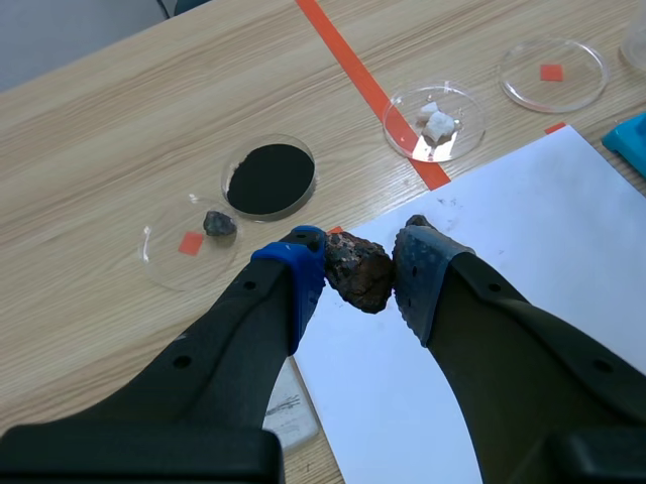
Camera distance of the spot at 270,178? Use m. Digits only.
0.371
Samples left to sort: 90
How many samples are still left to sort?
90 samples
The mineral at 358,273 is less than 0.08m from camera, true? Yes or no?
No.
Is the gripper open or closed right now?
It is closed around a dark, rough lump.
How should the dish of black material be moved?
Keep it level and move it slowly so the black contents don't spill.
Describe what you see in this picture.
A two-fingered gripper holds a dark brown rocky lump above a wooden table with a white sheet, orange-red tape and several clear round dishes, some holding dark or white pieces.
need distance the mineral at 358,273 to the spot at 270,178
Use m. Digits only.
0.248
